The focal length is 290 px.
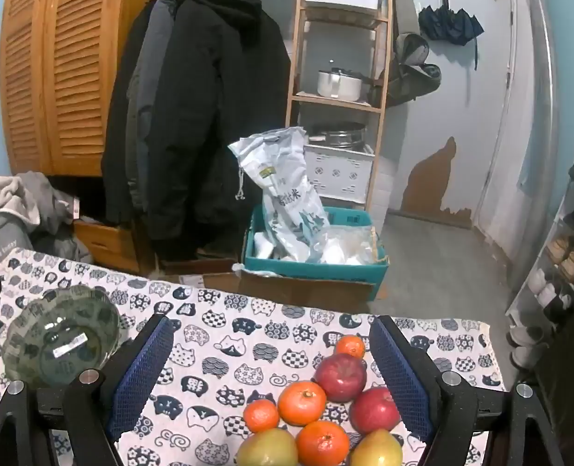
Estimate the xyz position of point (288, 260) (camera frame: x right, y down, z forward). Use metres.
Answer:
(0.003, 0.069, 0.712)

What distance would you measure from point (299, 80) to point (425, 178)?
1.052 meters

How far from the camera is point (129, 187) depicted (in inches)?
28.68

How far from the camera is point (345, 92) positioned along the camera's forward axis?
31.68 inches

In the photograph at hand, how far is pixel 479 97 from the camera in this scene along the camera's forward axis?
1.298 meters

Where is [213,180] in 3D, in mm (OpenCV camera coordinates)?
(-201, -147, 768)

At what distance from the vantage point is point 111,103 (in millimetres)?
644

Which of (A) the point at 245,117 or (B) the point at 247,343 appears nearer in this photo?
(B) the point at 247,343

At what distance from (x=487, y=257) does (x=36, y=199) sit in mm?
2213

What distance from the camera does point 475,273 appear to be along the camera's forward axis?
1.279m

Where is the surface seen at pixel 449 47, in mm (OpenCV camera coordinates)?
(934, -1061, 1179)

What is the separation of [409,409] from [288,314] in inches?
16.04

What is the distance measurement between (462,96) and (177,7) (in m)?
1.542

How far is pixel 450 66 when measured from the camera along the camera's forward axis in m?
1.242

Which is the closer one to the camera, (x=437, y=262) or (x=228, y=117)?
(x=228, y=117)

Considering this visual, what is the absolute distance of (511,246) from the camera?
1.342 meters

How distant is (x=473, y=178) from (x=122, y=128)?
1896 millimetres

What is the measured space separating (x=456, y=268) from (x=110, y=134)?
5.281 feet

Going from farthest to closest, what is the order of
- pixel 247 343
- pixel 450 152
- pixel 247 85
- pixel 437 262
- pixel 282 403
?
pixel 450 152
pixel 437 262
pixel 247 85
pixel 247 343
pixel 282 403

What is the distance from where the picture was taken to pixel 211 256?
1021 millimetres

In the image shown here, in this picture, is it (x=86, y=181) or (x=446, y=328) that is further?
(x=86, y=181)

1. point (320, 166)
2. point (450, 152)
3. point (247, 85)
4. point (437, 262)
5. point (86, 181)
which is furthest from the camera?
point (450, 152)

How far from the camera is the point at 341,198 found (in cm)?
90.0
